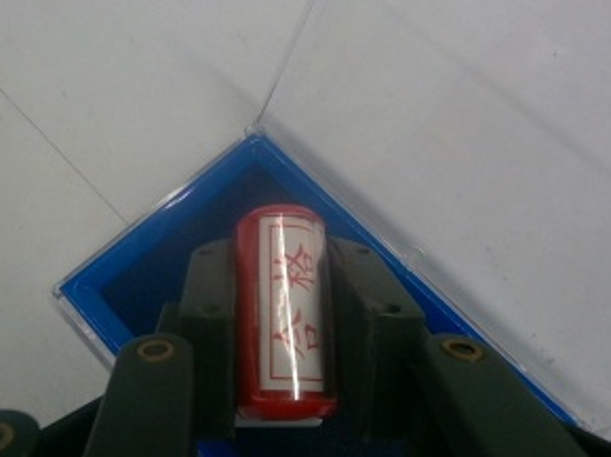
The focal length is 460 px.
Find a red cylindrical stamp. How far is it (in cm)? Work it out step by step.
Pixel: (285, 333)
Endpoints: (280, 205), (287, 417)
Span in the image = √((287 - 280)² + (417 - 205)²) = 212 px
Real span ≈ 4.2 cm
Distance from the camera = focal length × real span / span in the image = 460 × 4.2 / 212 = 9.1 cm
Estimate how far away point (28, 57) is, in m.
0.182
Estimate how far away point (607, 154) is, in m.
0.175
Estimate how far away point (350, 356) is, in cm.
8.0
